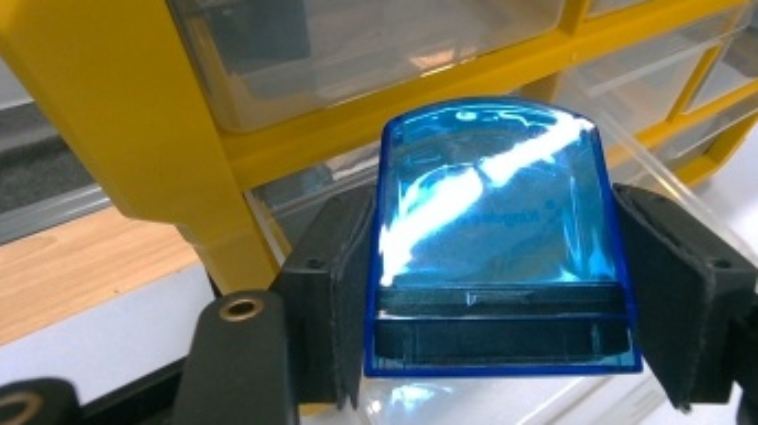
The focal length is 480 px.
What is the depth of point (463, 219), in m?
0.09
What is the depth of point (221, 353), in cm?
5.9
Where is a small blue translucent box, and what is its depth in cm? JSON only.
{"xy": [499, 287], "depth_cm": 8.6}
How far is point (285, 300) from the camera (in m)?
0.07
